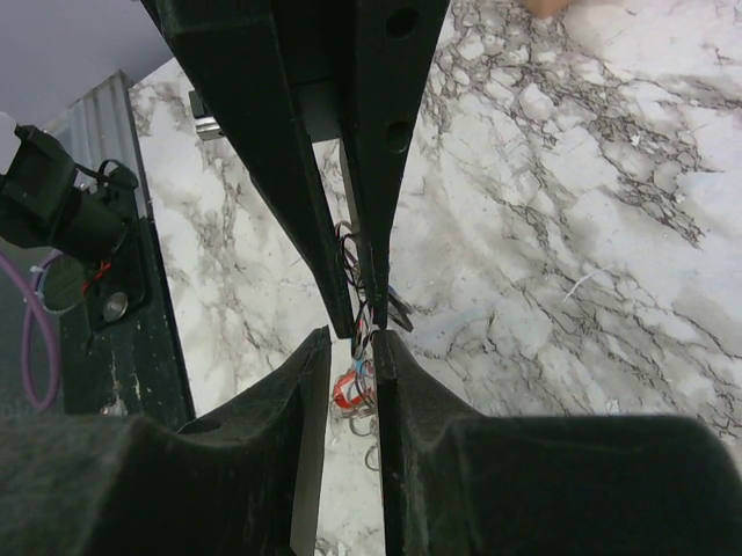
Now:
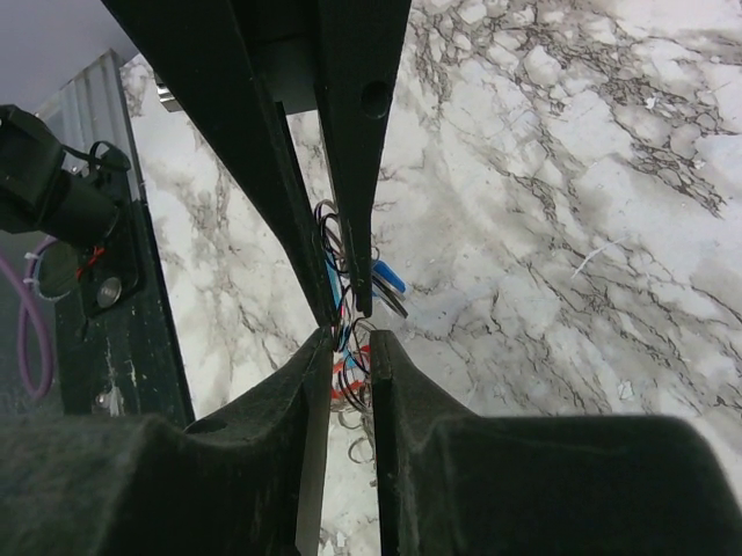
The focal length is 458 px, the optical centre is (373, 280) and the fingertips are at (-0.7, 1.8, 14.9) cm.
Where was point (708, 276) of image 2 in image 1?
[689, 302]
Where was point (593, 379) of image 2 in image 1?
[582, 397]
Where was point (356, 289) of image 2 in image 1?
[373, 303]
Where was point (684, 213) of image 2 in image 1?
[666, 243]
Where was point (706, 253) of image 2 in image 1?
[687, 281]
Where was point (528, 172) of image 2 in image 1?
[522, 201]
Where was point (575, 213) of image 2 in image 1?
[566, 241]
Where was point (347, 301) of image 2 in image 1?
[364, 315]
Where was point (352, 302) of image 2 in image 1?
[369, 315]
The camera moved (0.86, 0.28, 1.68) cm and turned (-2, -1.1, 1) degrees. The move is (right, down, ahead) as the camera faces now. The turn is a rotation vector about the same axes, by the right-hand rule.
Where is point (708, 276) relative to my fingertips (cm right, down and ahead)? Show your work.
In image 1: (689, 302)
Lens distortion: small
Corrected for the turn = (689, 302) rotated by (2, 1.1, -1) degrees = (702, 281)
Shift in x = 702 - 708 = -6 px, too small to triangulate
Depth ≈ 25.4 cm
Right of the camera ≈ 18.9 cm
Down from the camera ≈ -0.2 cm
Offset = (right, down, depth) - fingertips = (18.9, -0.2, 25.4) - (-0.7, 1.8, 14.9) = (19.6, -2.0, 10.5) cm
Between the fingers? no
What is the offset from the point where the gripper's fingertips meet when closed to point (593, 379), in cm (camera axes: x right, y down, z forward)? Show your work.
In image 1: (582, 397)
Lens distortion: small
Corrected for the turn = (582, 397) rotated by (2, 1.1, -1) degrees = (593, 377)
Shift in y = 377 - 379 = -2 px, too small to triangulate
Depth ≈ 25.8 cm
Right of the camera = (x - centre x) · depth / focal length = (593 - 373) · 25.8 / 458 = 12.4 cm
Down from the camera = (y - centre y) · depth / focal length = (379 - 280) · 25.8 / 458 = 5.6 cm
Offset = (right, down, depth) - fingertips = (12.4, 5.6, 25.8) - (-0.7, 1.8, 14.9) = (13.1, 3.8, 10.9) cm
Between the fingers? no
